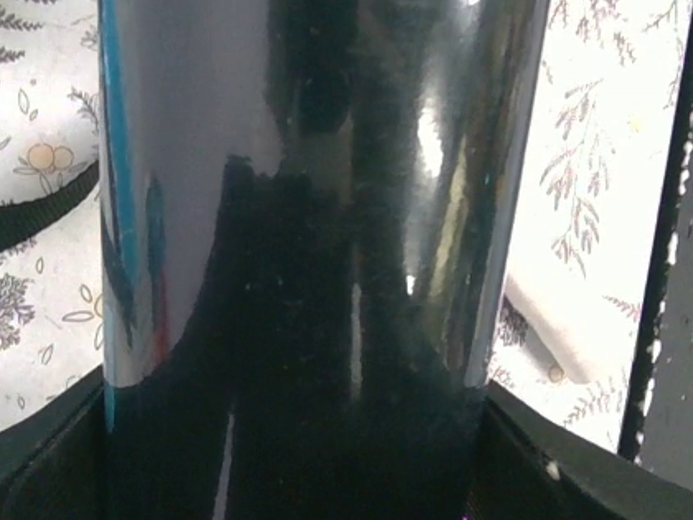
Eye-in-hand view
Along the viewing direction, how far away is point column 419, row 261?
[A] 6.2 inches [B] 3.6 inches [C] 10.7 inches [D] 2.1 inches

B

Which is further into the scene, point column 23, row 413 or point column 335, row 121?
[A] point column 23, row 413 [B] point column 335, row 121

A

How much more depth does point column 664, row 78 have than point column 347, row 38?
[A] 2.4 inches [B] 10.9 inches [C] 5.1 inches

B

